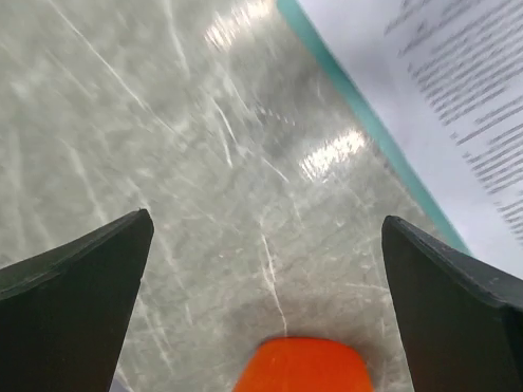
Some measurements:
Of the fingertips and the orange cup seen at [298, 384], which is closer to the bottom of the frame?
The orange cup seen at [298, 384].
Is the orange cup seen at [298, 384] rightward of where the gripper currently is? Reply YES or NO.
YES.
